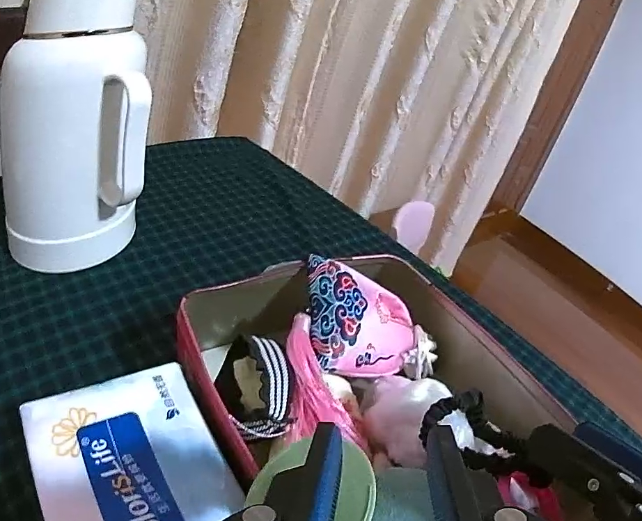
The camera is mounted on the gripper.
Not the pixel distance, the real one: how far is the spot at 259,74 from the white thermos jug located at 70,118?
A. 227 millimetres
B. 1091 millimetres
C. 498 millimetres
C
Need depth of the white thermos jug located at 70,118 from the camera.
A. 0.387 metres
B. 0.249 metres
B
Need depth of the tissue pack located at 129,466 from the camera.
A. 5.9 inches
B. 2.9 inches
A
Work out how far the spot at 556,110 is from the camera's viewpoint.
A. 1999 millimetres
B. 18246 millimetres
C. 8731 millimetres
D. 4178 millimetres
A
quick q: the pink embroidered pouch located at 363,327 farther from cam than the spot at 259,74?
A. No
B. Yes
A
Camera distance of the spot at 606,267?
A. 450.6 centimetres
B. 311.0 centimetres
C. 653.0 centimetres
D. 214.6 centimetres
D
